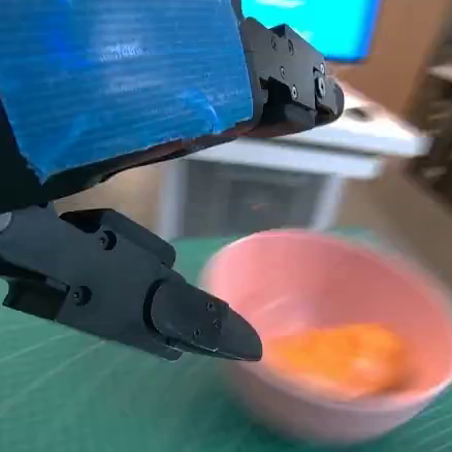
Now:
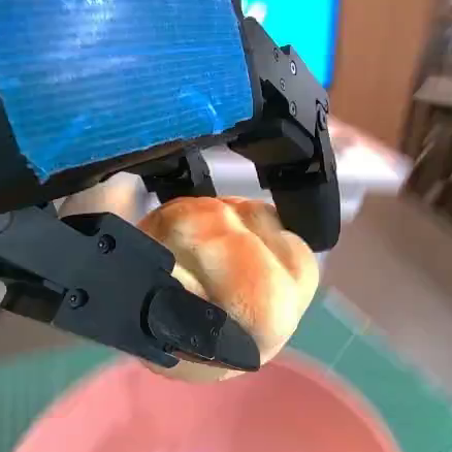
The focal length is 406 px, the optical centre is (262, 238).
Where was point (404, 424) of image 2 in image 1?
hidden
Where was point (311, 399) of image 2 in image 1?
[387, 277]
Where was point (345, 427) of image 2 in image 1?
[412, 293]
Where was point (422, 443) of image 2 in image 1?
hidden
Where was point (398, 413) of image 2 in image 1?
hidden
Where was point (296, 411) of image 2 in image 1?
[375, 284]
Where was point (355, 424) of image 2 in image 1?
[421, 291]
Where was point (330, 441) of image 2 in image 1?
[401, 303]
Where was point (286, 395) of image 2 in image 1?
[368, 274]
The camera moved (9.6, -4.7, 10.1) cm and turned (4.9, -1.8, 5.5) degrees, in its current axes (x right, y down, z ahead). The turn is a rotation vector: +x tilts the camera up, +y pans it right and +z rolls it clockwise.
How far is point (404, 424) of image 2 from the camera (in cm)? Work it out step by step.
In image 1: hidden, so can't triangulate
Depth ≈ 35.3 cm
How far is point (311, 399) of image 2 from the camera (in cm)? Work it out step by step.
In image 1: (387, 277)
Lens distortion: small
With the camera's turn undone = (387, 277) rotated by (-4.9, 1.8, -5.5) degrees = (407, 300)
Shift in y = 300 - 399 = -99 px
Pixels from centre = 300 - 238 = 62 px
Depth = (focal length * move down - pixels from centre * move ahead) / shift = (406 * (-4.7) - 62 * 10.1) / (-99) = (-1908.2 - 626.2) / (-99) = -2534.4 / (-99) = 25.6 cm
